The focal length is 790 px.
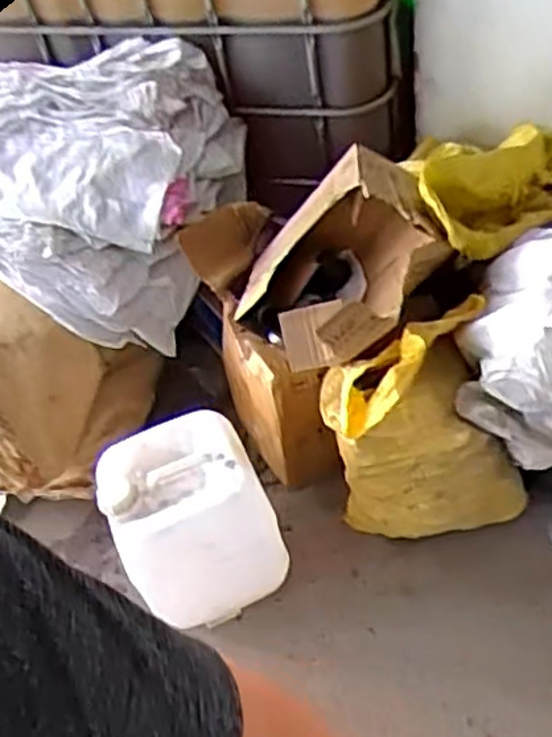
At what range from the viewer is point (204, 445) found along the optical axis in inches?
52.95

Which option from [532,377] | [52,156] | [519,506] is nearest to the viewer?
[532,377]

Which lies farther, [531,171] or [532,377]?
[531,171]

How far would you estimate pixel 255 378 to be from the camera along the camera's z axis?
1.473m

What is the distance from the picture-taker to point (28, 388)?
157.5 cm

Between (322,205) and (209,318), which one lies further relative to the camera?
(209,318)

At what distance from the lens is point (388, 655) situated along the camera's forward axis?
146.3 centimetres

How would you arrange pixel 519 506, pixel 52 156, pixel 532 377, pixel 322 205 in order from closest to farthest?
1. pixel 532 377
2. pixel 322 205
3. pixel 519 506
4. pixel 52 156

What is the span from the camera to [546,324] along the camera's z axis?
1.208m

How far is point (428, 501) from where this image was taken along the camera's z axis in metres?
1.439

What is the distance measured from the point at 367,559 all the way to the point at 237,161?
2.885 ft

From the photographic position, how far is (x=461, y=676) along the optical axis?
1.405 m

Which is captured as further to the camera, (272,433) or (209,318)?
(209,318)

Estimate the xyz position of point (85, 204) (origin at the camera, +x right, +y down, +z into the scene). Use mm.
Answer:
(-393, -337, 1641)

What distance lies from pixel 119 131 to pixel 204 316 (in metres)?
0.439

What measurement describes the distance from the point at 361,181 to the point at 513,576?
0.787 metres

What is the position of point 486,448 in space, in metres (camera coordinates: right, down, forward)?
(0.394, 0.150, 1.467)

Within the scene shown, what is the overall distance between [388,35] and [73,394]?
38.71 inches

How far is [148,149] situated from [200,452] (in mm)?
669

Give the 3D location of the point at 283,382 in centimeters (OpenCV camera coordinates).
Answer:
(1.3, 2.6, 142.1)

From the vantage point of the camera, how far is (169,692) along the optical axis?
31.0 centimetres

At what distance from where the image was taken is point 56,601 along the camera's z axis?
295 mm

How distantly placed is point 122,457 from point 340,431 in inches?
15.12
